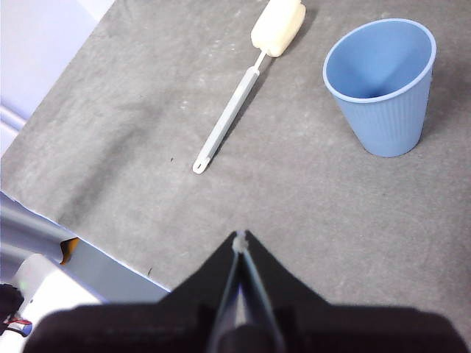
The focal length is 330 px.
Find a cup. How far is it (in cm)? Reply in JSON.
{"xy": [377, 73], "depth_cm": 31.3}
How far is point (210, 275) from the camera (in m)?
0.093
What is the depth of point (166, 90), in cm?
55.3
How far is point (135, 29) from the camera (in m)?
0.709
